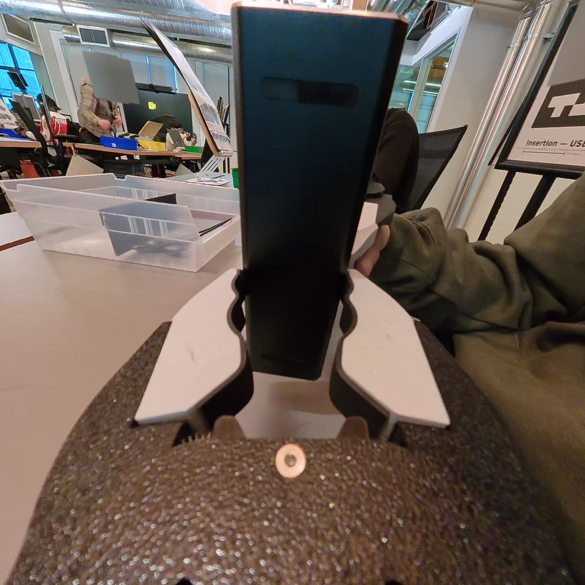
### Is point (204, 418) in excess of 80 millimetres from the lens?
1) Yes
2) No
2)

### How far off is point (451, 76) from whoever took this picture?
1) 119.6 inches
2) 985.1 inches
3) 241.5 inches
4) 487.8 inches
1)

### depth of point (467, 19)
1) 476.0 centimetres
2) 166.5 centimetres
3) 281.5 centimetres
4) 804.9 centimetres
3)

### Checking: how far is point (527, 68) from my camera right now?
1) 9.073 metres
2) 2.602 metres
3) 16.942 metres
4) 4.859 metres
2)

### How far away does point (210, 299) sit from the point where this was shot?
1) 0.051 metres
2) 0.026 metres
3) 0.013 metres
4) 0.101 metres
4)

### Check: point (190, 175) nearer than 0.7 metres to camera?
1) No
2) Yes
1)

